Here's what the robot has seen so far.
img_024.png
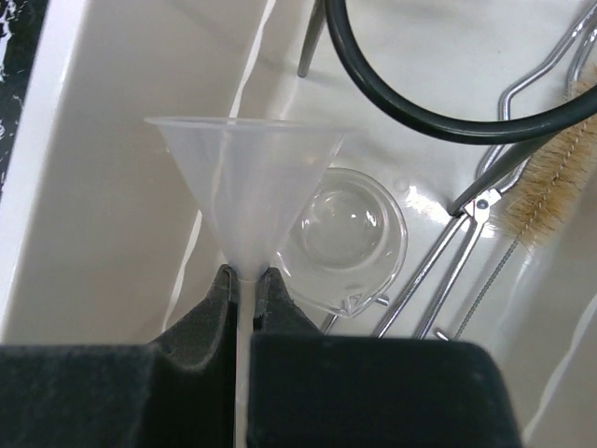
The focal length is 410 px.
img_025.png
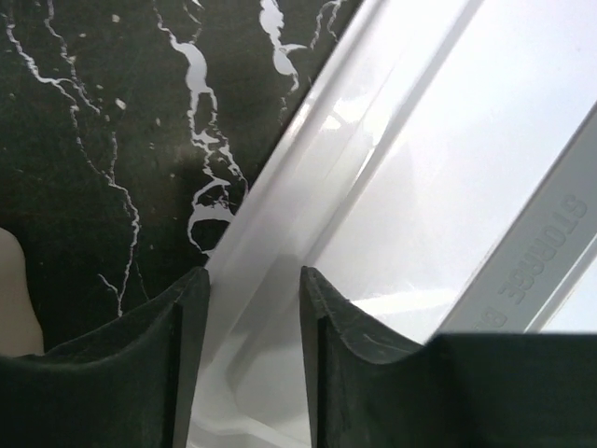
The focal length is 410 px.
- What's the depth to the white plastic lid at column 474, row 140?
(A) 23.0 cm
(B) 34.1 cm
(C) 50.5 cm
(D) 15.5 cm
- (D)
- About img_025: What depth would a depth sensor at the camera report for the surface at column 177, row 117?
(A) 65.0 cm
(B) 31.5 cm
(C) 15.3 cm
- (C)
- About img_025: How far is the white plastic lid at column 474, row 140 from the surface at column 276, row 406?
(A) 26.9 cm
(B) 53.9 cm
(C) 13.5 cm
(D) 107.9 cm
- (C)
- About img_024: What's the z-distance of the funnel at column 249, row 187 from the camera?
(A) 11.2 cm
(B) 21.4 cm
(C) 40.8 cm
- (A)
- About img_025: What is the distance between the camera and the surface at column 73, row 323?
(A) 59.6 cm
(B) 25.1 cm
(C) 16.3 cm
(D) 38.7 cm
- (C)
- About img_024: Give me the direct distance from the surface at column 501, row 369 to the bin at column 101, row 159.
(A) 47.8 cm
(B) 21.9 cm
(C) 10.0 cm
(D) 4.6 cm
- (B)
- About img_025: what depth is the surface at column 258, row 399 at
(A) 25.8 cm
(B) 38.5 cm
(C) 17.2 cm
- (C)
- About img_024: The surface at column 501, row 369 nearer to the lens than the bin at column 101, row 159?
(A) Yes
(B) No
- (B)
